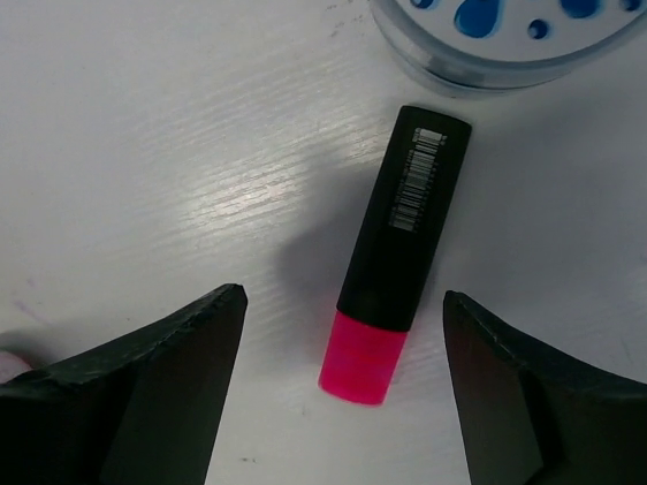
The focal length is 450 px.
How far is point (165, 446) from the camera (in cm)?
9.5
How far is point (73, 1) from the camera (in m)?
0.155
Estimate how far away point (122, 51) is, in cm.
15.8
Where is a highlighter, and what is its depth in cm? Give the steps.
Position in the image: (396, 244)
Edge pixels: (347, 400), (437, 113)
Size in pixels = sqrt((437 - 347)^2 + (400 - 113)^2) = 301 px
Actual size ≈ 10.5 cm
Distance from the camera = focal length * actual size / size in pixels = 450 * 10.5 / 301 = 15.7 cm
